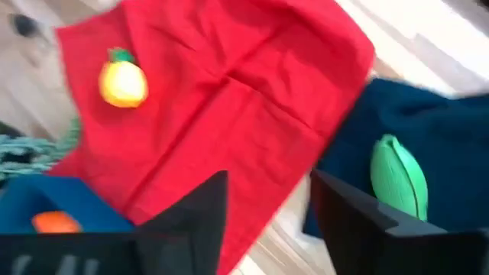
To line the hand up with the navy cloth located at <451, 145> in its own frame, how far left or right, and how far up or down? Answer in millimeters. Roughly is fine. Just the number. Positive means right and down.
207, 45
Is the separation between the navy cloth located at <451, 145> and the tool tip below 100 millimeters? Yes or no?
no
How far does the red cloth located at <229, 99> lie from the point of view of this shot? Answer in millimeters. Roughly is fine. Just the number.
306
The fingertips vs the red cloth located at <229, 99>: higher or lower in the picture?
lower
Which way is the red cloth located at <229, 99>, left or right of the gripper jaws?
left
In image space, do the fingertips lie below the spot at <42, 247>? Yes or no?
no
